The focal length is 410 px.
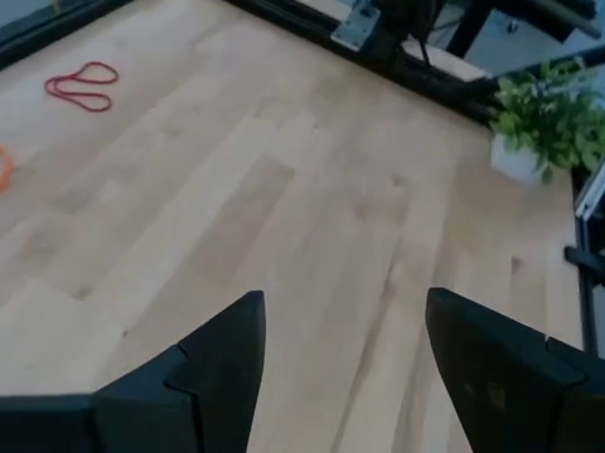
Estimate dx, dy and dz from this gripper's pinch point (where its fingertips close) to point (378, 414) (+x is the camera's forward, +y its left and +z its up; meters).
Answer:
(0.231, -0.053, -0.139)

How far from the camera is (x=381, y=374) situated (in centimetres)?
36.2

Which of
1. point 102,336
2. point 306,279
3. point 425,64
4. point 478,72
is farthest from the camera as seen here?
point 478,72

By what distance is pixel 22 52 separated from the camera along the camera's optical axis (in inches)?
18.73

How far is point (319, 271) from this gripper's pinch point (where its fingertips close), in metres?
0.303

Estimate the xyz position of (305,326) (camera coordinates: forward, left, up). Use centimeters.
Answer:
(37.1, -0.3, -9.1)

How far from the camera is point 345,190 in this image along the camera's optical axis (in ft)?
1.601

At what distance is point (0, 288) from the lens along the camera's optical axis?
32.3 centimetres

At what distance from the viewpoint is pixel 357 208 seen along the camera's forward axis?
476 mm

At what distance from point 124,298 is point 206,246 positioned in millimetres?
88

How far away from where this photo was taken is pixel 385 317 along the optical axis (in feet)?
1.307

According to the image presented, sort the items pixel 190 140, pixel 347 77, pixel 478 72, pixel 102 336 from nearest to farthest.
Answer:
1. pixel 102 336
2. pixel 190 140
3. pixel 347 77
4. pixel 478 72

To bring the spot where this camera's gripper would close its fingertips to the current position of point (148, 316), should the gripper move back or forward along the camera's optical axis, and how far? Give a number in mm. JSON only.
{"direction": "forward", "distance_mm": 231}

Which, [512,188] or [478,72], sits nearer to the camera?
[512,188]

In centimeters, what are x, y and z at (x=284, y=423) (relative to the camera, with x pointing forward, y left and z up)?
(31.7, 1.4, -15.5)

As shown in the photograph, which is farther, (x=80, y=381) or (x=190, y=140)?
(x=190, y=140)

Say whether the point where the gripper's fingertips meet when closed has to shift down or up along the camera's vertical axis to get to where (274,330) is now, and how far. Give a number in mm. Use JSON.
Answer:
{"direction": "down", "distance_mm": 72}

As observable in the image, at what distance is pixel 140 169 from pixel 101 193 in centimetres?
4.9

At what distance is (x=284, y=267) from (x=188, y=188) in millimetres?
133

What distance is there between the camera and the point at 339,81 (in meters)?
0.622

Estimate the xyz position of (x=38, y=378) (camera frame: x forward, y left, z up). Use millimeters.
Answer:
(293, 191, -110)

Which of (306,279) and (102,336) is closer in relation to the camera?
(102,336)

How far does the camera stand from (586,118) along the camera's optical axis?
1.599 ft

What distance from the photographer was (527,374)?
6.5 cm

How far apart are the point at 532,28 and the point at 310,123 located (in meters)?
0.741

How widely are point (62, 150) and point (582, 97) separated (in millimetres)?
602

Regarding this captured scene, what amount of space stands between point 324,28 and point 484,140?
0.317 metres
